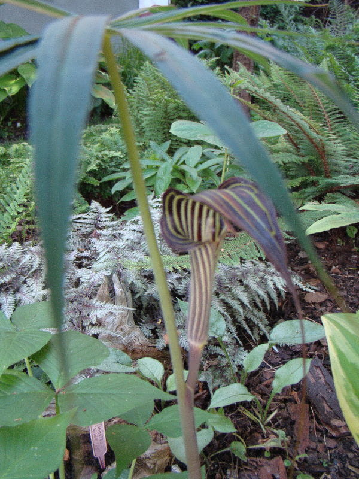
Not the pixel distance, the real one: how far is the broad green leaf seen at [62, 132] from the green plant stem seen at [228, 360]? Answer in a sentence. The real-world distance between the broad green leaf seen at [62, 132] and the green plant stem seen at [228, 360] is approximately 53.5 cm.
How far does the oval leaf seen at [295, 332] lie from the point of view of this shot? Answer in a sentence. The scene depth at the oval leaf seen at [295, 332] is 72.3 cm.
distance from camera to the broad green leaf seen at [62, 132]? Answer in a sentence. Relative to the camera, the broad green leaf seen at [62, 132] sits at a depth of 31.7 cm.
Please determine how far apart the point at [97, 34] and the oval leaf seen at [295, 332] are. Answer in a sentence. In the real scene, the point at [97, 34] and the oval leaf seen at [295, 332] are separated by 49.5 cm, point to point.
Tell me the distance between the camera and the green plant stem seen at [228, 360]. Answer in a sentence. Relative to the camera, the green plant stem seen at [228, 360] sits at a depth of 78.0 cm.
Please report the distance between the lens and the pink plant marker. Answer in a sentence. The pink plant marker lies at roughly 65.3 cm from the camera.
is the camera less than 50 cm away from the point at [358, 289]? No
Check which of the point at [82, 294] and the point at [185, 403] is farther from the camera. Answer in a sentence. Looking at the point at [82, 294] and the point at [185, 403], the one further back is the point at [82, 294].
